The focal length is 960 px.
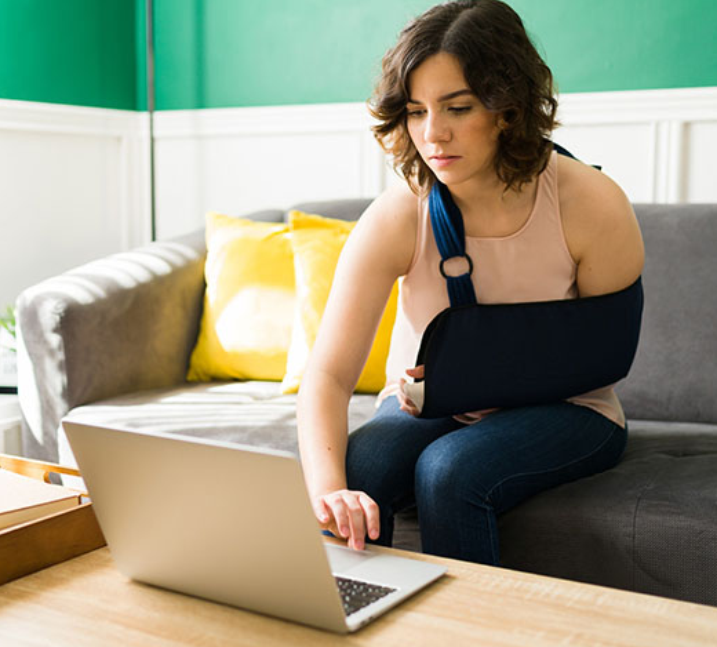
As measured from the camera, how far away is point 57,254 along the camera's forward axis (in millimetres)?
2940

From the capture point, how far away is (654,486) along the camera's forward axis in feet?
4.72

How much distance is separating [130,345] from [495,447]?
1.08 meters

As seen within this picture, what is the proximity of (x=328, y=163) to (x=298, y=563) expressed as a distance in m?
2.07

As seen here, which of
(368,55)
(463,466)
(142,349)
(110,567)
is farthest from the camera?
(368,55)

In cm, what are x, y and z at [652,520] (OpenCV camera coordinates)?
(42, 28, 137)

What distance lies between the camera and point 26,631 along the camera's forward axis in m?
0.88

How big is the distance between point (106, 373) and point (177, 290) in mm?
302

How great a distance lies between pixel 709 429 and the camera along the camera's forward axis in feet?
5.90

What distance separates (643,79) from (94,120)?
1.66 m

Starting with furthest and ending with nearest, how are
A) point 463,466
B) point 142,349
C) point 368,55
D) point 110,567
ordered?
point 368,55
point 142,349
point 463,466
point 110,567

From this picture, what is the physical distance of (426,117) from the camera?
1.38 m

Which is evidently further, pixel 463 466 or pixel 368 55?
pixel 368 55

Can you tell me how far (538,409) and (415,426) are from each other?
0.62 ft

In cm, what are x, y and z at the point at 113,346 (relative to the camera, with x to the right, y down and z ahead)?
(-54, 5, 211)

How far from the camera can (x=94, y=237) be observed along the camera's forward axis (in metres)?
3.08

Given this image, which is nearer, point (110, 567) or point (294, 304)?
point (110, 567)

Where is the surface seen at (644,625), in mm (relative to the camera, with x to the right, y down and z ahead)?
(253, 268, 861)

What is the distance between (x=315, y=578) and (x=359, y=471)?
55 cm

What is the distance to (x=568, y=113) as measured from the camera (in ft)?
8.10

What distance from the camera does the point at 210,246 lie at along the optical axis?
2.36m

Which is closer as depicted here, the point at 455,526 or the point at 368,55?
the point at 455,526

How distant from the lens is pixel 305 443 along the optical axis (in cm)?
134
